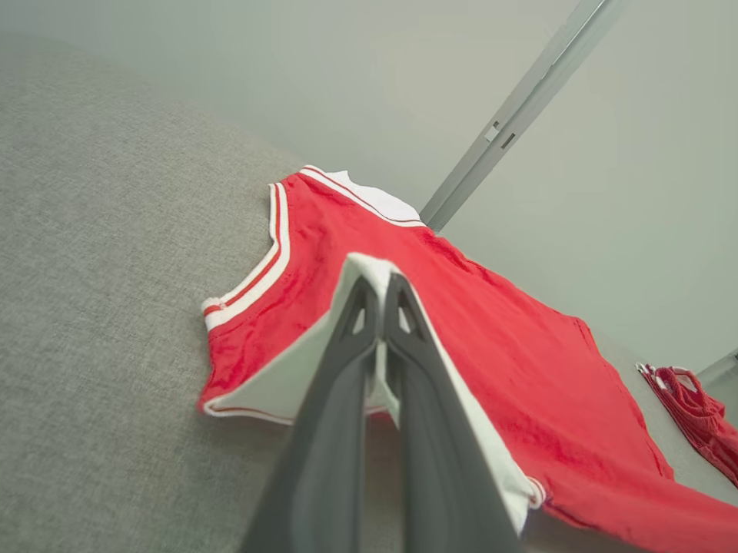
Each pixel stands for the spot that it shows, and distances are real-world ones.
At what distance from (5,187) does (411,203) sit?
67.7 cm

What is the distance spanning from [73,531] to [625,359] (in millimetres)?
623

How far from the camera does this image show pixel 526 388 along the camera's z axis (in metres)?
0.310

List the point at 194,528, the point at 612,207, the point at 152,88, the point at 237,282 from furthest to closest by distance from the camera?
the point at 612,207
the point at 152,88
the point at 237,282
the point at 194,528

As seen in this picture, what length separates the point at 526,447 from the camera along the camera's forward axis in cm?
26.0

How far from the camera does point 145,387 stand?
0.539ft

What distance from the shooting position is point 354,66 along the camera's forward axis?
0.641 meters

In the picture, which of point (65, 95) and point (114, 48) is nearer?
point (65, 95)

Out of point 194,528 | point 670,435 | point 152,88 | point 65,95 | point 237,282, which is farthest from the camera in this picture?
point 670,435

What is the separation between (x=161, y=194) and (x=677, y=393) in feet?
2.075

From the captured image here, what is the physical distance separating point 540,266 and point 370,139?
51.2cm

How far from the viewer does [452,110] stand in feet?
2.252

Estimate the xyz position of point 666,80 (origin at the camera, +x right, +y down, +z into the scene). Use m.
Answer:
(0.547, -0.362, 0.655)

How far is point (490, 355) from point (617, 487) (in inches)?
5.09

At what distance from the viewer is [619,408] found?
37.5 cm

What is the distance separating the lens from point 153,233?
0.726 feet

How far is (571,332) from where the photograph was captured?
463mm

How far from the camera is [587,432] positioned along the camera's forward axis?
0.312 m

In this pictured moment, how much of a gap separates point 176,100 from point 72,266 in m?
0.254

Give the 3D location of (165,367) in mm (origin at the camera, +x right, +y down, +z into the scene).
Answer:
(-95, 42, 174)

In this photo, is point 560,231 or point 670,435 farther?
point 560,231

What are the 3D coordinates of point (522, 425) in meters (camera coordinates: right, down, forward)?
(0.110, 0.107, 0.268)
